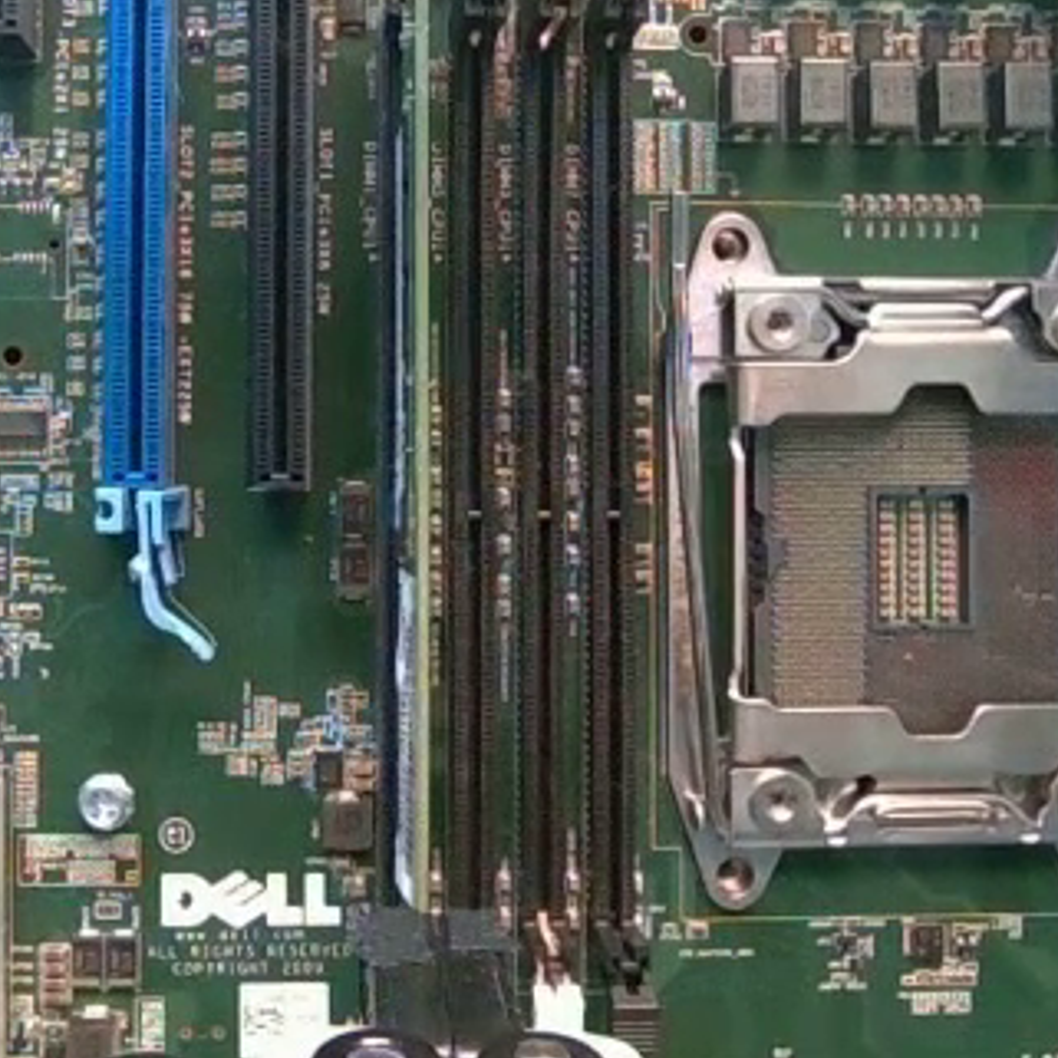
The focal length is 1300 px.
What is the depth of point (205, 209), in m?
0.19
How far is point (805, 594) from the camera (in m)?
0.19
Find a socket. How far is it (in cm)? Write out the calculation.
Position in the image: (931, 522)
Endpoints: (924, 284), (934, 848)
Span in pixels = √((934 - 924)² + (848 - 284)²) = 564 px
Real span ≈ 8.4 cm
Distance from the camera = focal length · real span / span in pixels = 1300 · 8.4 / 564 = 19.4 cm
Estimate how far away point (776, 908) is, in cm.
19.4
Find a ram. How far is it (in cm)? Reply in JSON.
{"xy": [397, 400], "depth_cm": 19.0}
